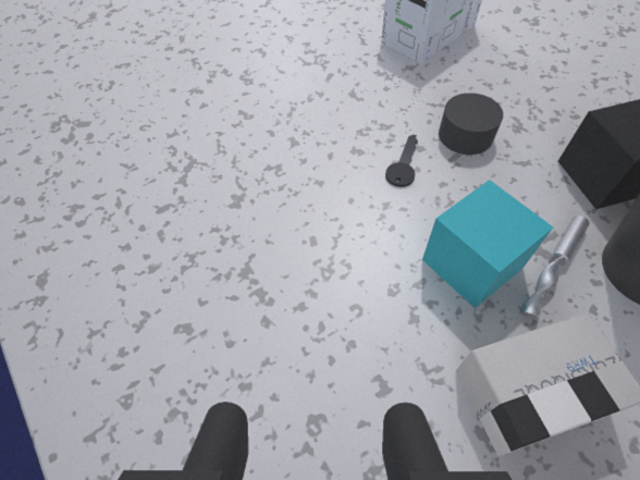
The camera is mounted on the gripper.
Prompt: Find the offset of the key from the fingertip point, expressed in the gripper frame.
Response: 6.4 cm to the right, 7.7 cm up, 21.0 cm forward

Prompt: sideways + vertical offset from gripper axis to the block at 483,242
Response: 9.1 cm to the right, 3.8 cm up

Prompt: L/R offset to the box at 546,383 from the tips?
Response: 10.9 cm to the right

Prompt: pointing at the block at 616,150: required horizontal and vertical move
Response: 18.6 cm to the right, 8.7 cm up

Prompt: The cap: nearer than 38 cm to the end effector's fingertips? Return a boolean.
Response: true

